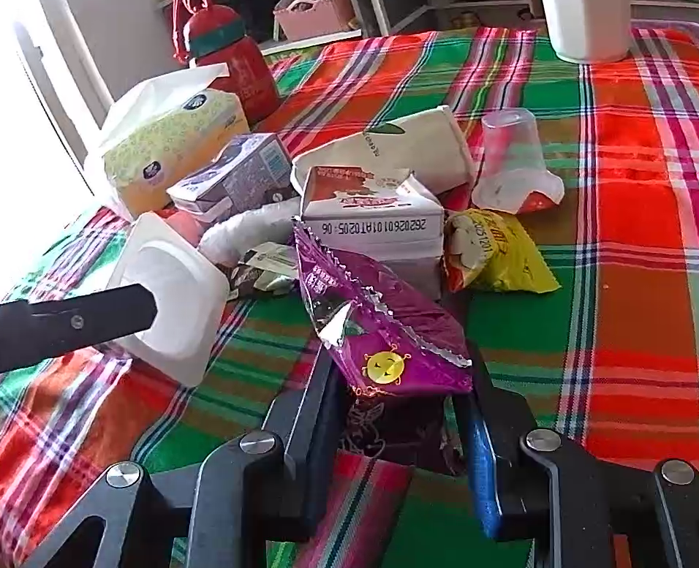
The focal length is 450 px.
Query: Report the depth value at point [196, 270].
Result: Looks like 20.9 cm.
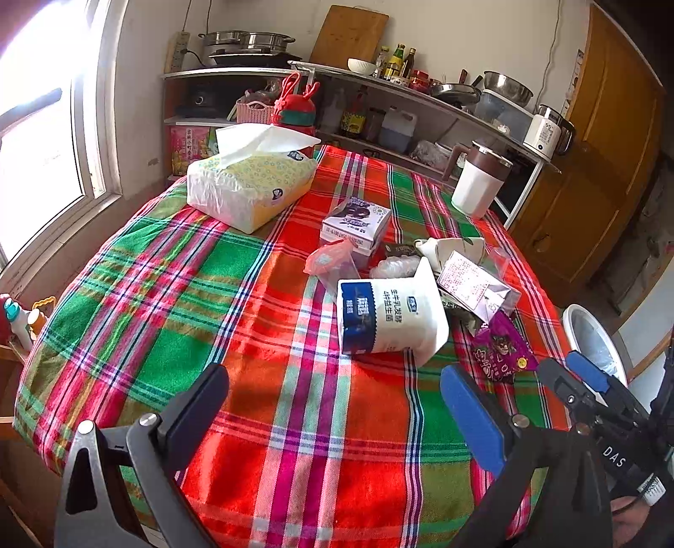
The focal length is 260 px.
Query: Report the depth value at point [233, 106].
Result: Looks like 90.6 cm.
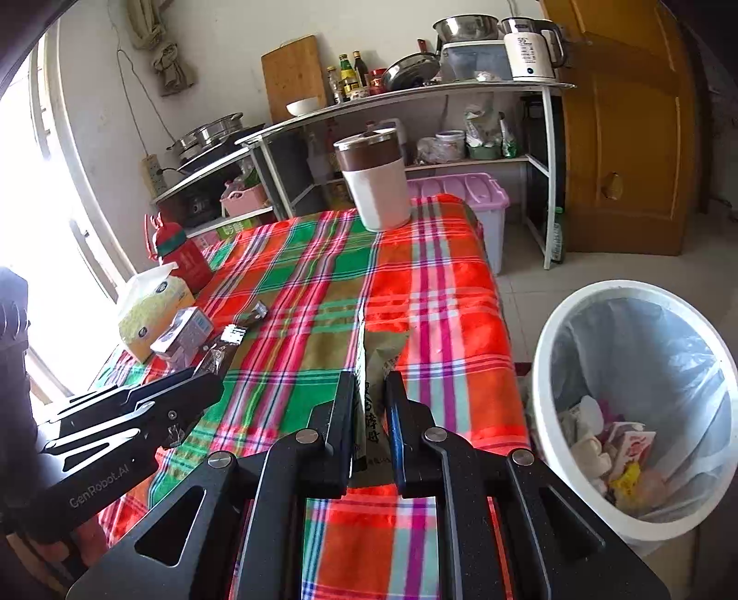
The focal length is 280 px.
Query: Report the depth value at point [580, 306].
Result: Looks like 20.4 cm.
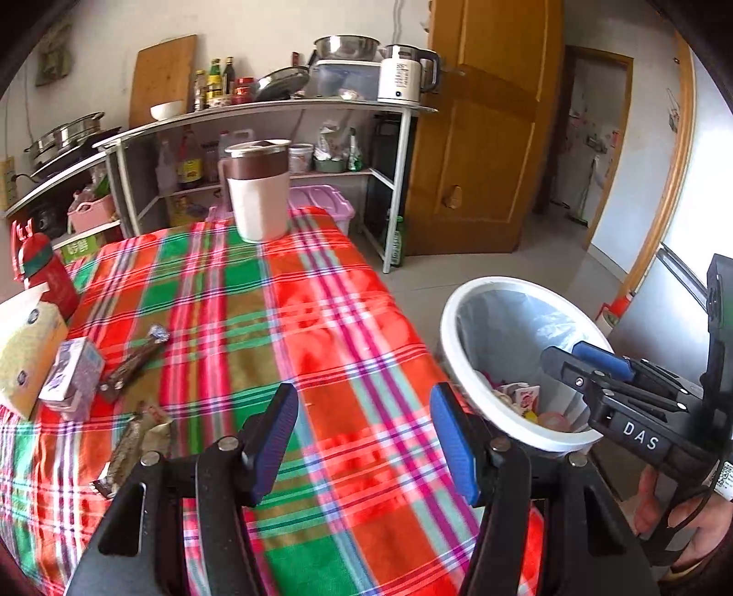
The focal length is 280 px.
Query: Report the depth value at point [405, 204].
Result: Looks like 118.9 cm.
